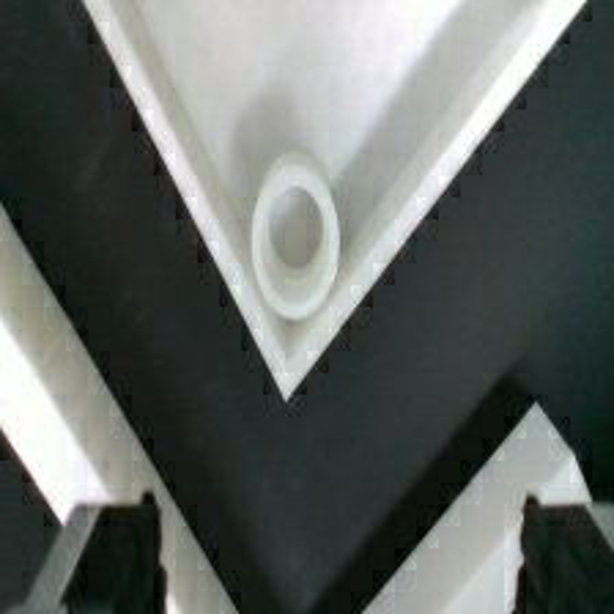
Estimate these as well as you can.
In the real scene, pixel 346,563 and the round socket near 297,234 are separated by 95 mm, point to point.
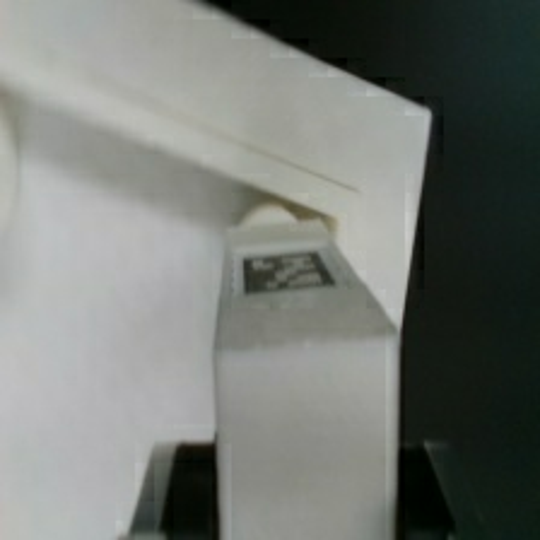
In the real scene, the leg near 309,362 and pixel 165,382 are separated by 106 mm, point to point.
